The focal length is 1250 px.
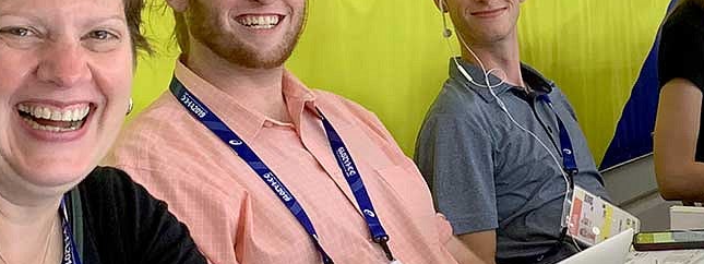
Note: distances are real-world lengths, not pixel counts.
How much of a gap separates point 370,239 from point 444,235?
32 cm

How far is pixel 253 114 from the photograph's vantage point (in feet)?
6.74

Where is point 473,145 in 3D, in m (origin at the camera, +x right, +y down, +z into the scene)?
(0.25, 0.03, 2.59)

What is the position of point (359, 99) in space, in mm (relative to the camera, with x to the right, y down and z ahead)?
(20, -82, 3170)

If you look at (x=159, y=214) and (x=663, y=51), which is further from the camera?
(x=663, y=51)

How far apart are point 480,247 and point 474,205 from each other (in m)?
0.09

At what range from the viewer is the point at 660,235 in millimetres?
1992

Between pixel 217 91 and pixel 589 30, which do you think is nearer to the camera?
pixel 217 91

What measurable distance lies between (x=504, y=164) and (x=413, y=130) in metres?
0.68

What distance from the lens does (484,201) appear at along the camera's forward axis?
8.34 feet

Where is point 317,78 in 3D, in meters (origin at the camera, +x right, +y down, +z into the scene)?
(-0.08, -0.13, 3.01)

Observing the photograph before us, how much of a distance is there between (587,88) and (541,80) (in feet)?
4.15

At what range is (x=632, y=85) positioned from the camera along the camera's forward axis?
4.43m

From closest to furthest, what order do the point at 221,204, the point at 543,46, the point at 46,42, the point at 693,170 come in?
the point at 46,42 → the point at 221,204 → the point at 693,170 → the point at 543,46

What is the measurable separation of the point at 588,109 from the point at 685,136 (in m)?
1.23

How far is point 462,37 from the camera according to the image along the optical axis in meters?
2.84

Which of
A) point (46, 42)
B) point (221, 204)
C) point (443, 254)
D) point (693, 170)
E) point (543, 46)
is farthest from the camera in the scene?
point (543, 46)

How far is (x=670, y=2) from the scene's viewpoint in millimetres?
4673

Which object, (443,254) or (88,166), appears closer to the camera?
(88,166)

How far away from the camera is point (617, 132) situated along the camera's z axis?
4.31 metres

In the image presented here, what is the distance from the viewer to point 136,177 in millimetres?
1898

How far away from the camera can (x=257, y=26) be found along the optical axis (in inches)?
84.0

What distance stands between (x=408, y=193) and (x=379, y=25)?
3.31 ft
